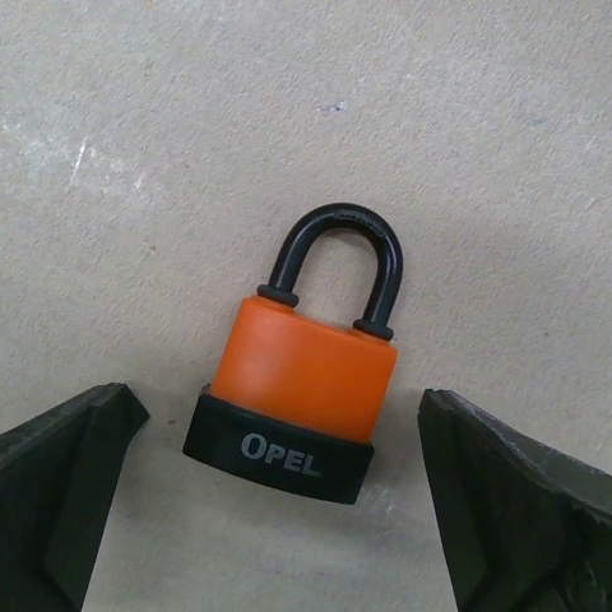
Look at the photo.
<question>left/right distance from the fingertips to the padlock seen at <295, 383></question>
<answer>6 millimeters right</answer>
